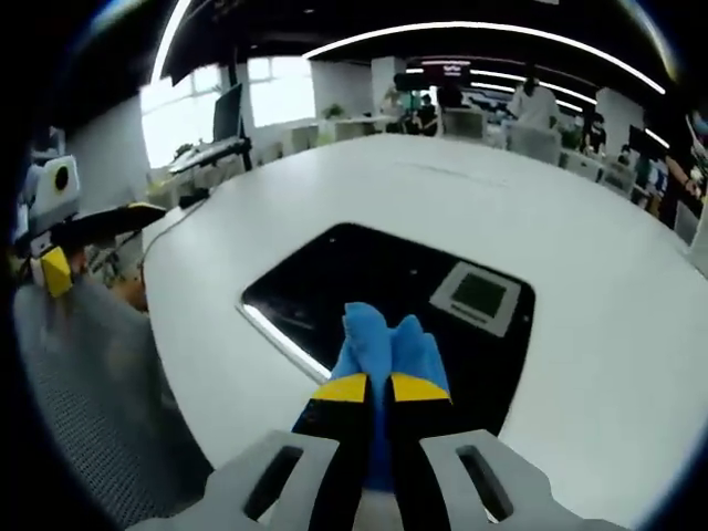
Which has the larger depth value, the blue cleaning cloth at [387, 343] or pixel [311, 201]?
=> Pixel [311, 201].
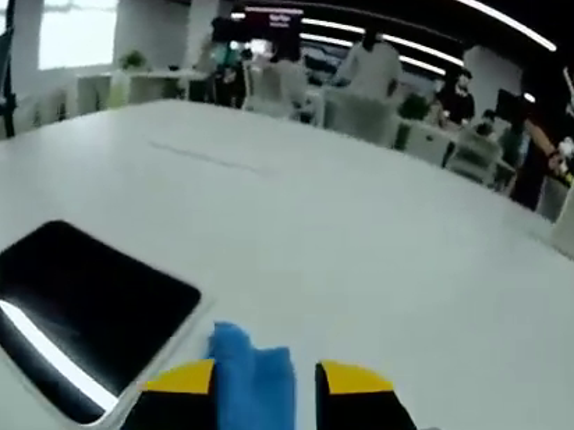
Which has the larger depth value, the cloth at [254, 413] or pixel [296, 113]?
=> Pixel [296, 113].
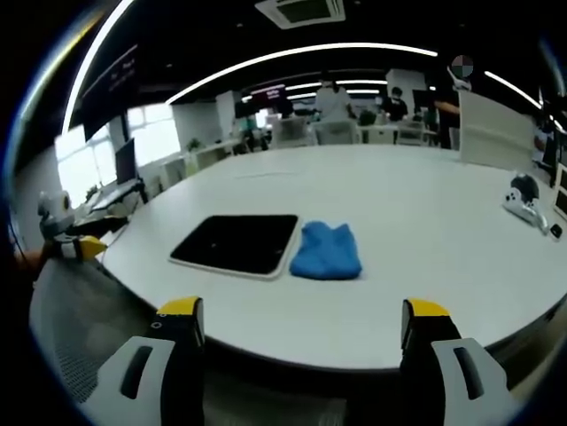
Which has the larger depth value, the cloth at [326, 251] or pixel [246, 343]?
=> The cloth at [326, 251].
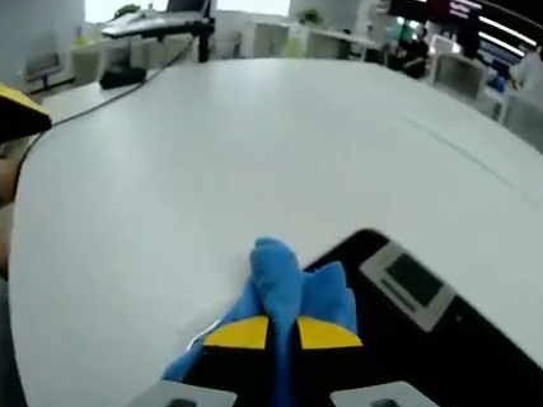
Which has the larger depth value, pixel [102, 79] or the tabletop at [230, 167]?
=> Pixel [102, 79].
